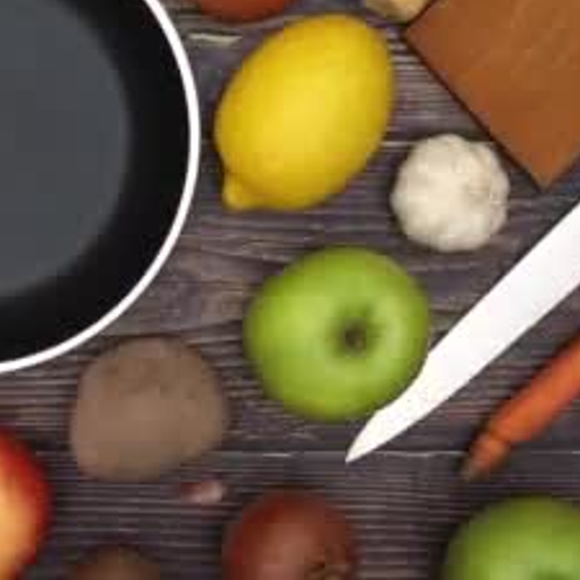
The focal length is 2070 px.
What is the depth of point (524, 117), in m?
0.940
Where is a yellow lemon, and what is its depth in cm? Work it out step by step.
Position in the image: (305, 114)
Edges: (235, 207), (369, 27)
Size in the image = sqrt((369 - 235)^2 + (207 - 27)^2) = 224 px
Real size ≈ 9.4 cm
Distance from the camera = focal length * real size / size in the image = 2070 * 9.4 / 224 = 86.9 cm
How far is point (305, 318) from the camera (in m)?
0.885
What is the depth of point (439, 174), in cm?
91.8
